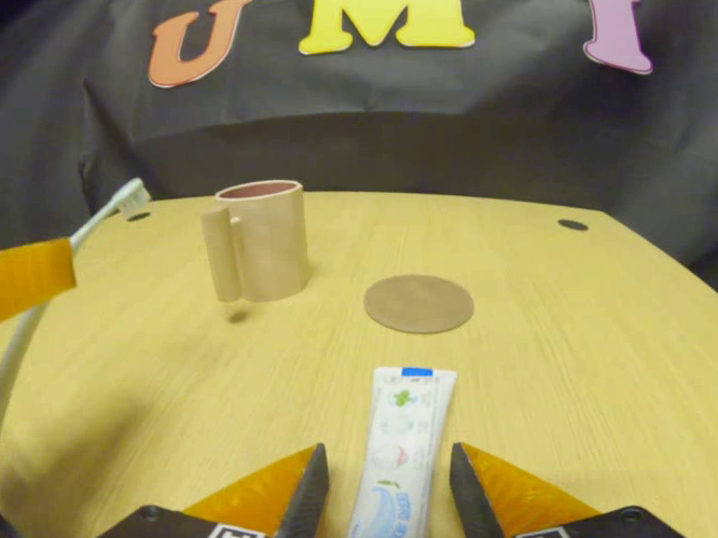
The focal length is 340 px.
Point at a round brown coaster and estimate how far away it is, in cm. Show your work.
Location: (415, 303)
Edges: (364, 304), (473, 304)
Size in the image = 473 − 364 = 109 px
True size ≈ 8.8 cm
Depth = focal length × true size ÷ size in the image = 340 × 8.8 ÷ 109 = 27.4 cm
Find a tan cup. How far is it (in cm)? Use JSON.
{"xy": [251, 225], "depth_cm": 23.0}
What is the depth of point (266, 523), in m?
0.077
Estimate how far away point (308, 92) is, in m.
0.543
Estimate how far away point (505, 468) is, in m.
0.114
